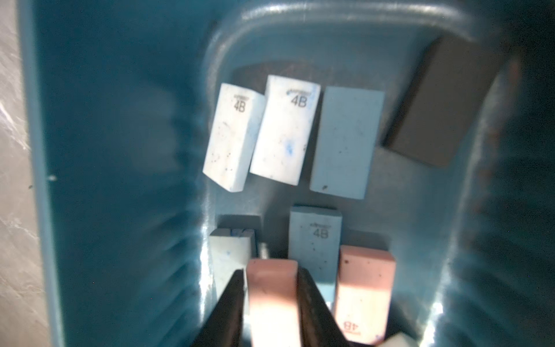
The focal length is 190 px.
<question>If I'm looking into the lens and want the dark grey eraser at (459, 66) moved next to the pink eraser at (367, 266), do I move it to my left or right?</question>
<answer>right</answer>
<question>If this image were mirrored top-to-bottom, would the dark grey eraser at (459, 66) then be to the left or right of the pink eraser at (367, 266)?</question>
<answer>right</answer>
